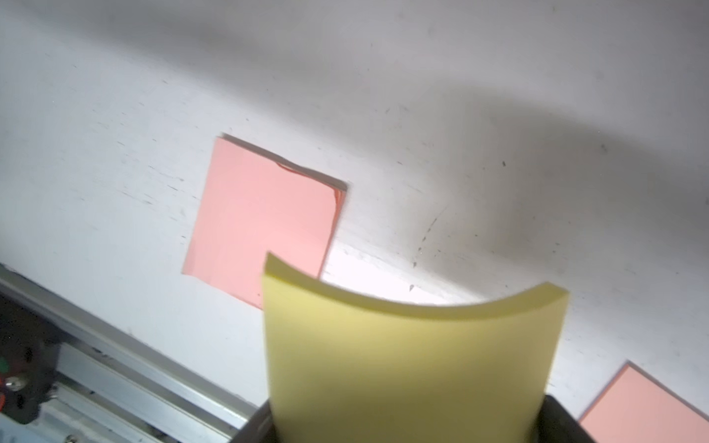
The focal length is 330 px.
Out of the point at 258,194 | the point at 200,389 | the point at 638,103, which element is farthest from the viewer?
the point at 200,389

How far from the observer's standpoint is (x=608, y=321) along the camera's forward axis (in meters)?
0.144

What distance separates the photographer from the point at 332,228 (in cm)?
17.9

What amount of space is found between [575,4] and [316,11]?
0.119 metres

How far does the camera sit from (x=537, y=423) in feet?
0.279

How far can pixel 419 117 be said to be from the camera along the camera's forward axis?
0.159 meters

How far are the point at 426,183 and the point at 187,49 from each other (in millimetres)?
142

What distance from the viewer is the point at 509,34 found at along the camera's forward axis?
14.2 cm

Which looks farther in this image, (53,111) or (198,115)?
(53,111)

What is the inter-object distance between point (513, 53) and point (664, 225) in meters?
0.100

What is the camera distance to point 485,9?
14.3cm

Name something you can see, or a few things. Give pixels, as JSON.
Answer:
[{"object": "yellow sticky note", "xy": [409, 390]}]

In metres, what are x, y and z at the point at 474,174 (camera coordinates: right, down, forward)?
(0.059, -0.021, 0.154)

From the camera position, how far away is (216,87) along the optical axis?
7.42 inches

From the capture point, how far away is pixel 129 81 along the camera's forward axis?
204mm

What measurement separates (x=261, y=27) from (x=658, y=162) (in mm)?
197

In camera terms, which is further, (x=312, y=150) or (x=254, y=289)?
(x=254, y=289)

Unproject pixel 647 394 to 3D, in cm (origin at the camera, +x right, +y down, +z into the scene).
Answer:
(14.2, 7.8, 14.2)
